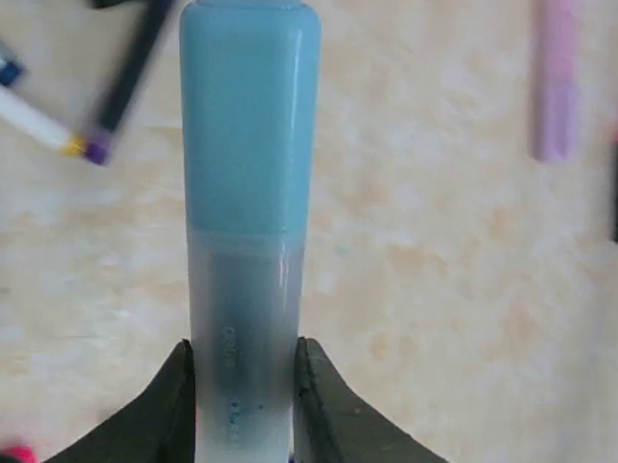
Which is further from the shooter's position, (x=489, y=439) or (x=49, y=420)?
(x=489, y=439)

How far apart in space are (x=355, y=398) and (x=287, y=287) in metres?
0.030

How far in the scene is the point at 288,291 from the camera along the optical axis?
126 millimetres

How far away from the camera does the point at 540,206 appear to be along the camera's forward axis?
412 mm

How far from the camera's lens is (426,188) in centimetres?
34.1

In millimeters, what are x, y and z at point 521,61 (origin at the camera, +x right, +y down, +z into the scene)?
(122, -98, 381)

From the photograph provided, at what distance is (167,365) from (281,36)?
0.065m

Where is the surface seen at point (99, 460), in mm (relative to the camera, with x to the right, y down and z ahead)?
(-27, 29, 76)

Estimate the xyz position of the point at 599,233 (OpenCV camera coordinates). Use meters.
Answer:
(0.206, 0.003, 0.466)

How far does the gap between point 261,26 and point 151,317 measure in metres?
0.167

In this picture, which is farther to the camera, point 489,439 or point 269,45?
point 489,439

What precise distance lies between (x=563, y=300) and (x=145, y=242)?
0.317 meters

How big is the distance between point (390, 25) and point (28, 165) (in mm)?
185

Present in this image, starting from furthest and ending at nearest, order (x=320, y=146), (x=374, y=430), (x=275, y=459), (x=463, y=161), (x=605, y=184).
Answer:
(x=605, y=184), (x=463, y=161), (x=320, y=146), (x=275, y=459), (x=374, y=430)

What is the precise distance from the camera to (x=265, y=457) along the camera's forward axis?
0.146 m

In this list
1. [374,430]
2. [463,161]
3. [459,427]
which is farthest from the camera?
[459,427]

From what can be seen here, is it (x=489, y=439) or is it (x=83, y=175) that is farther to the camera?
(x=489, y=439)

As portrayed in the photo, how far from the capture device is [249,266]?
0.121 metres

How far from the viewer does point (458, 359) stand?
37.8 cm

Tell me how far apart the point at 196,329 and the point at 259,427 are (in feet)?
0.098

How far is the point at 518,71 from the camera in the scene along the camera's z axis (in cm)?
37.9

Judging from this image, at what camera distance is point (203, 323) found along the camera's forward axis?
127 millimetres

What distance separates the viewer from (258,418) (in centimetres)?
13.9
